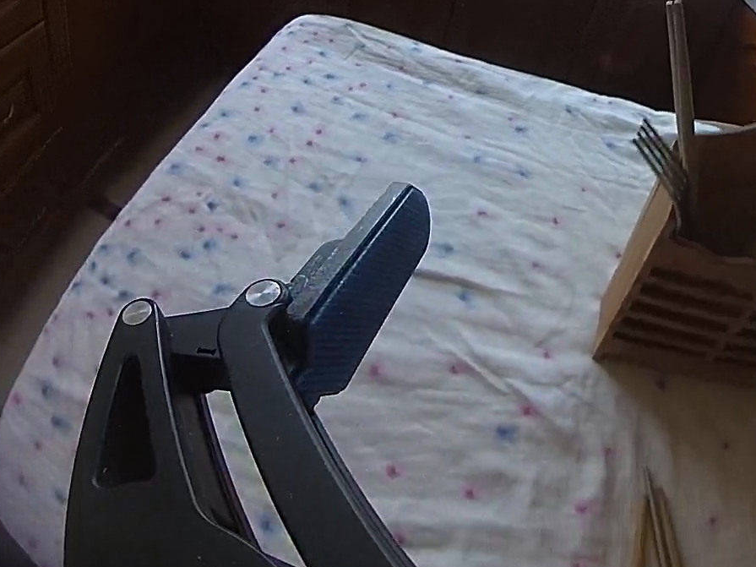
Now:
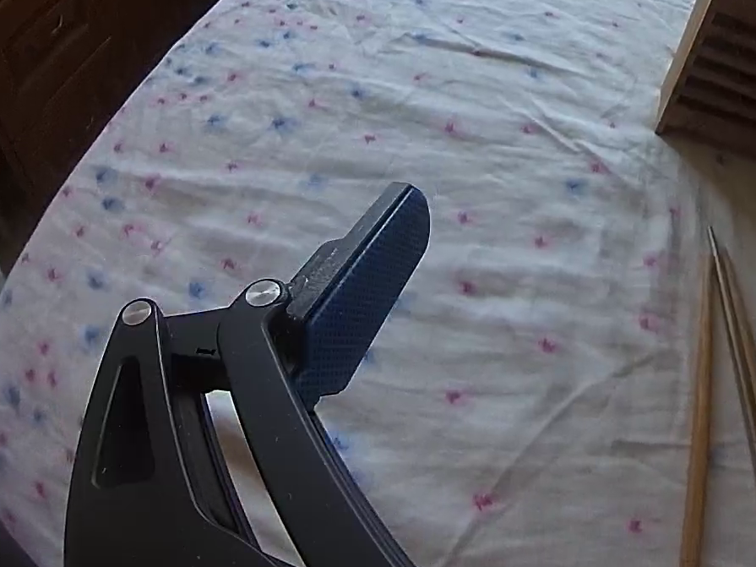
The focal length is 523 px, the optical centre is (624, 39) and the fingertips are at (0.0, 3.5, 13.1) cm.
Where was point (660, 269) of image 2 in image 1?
[593, 515]
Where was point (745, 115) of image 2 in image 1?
[687, 347]
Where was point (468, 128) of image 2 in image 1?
[393, 371]
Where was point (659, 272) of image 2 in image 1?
[591, 518]
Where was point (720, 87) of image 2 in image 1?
[659, 326]
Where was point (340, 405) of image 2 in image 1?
out of view
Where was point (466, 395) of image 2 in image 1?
out of view
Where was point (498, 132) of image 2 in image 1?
[424, 374]
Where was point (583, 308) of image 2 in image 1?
[514, 557]
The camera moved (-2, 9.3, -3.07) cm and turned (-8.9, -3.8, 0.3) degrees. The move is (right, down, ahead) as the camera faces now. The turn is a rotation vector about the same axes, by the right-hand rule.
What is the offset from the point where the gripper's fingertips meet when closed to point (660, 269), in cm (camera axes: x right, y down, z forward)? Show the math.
Match in image 1: (593, 515)
Lens distortion: too large to triangulate
Estimated depth ≈ 24.9 cm
Right of the camera ≈ 1.9 cm
Down from the camera ≈ 11.8 cm
Offset = (right, down, depth) - fingertips = (1.9, 11.8, 24.9) - (0.0, 3.5, 13.1) = (1.9, 8.3, 11.8) cm
Would closing now pinch that exact spot? no
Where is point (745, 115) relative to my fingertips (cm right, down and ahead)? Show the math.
Match in image 1: (687, 347)
Lens distortion: too large to triangulate
Estimated depth ≈ 32.9 cm
Right of the camera ≈ 7.8 cm
Down from the camera ≈ 4.9 cm
Offset = (right, down, depth) - fingertips = (7.8, 4.9, 32.9) - (0.0, 3.5, 13.1) = (7.8, 1.4, 19.8) cm
Would closing now pinch that exact spot? no
